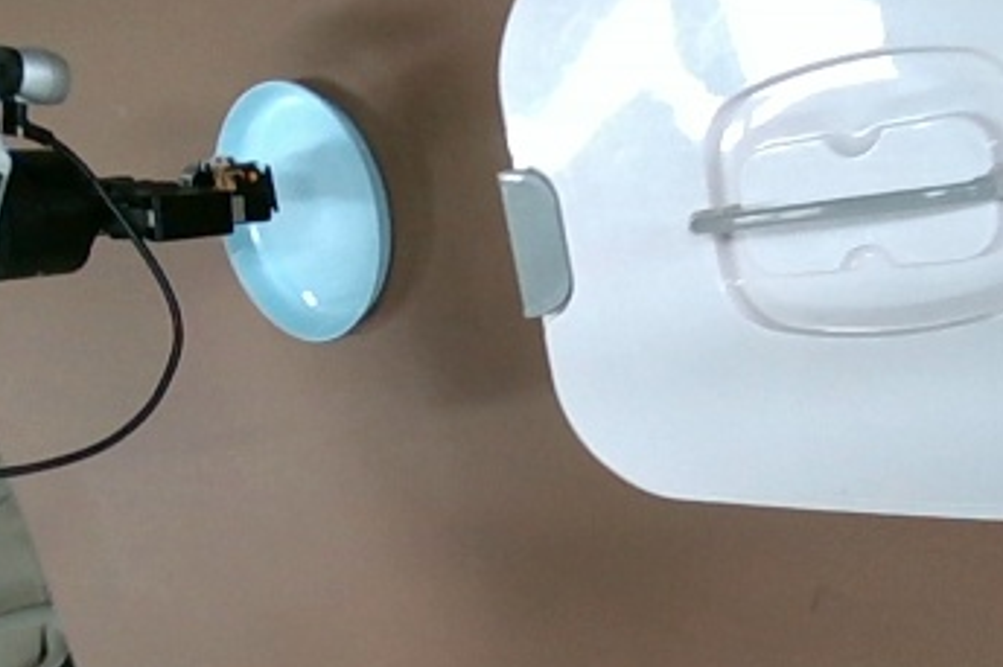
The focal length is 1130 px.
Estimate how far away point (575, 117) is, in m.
0.462
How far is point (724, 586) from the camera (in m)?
0.696
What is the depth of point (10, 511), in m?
1.660
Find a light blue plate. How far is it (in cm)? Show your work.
Pixel: (313, 266)
Opposite edges: (293, 86), (320, 337)
Apparent span = √((320 − 293)² + (337 − 86)²) = 252 px
Physical span ≈ 18.0 cm
Distance = focal length × physical span / apparent span = 1130 × 18.0 / 252 = 80.7 cm
